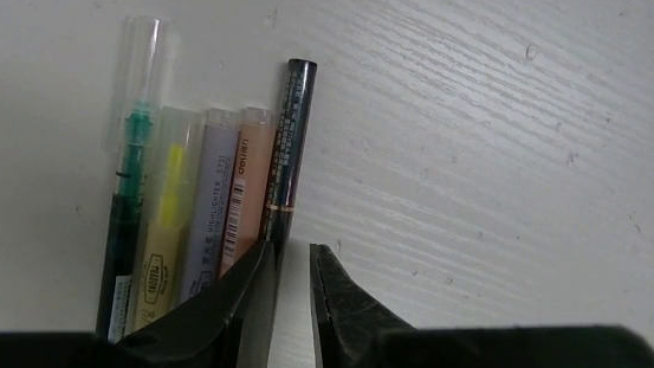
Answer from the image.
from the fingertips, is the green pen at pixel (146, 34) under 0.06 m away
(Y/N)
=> N
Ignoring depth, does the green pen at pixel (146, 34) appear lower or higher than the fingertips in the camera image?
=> higher
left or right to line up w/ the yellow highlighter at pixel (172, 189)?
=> left
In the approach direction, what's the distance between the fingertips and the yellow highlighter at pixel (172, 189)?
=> 0.018 m
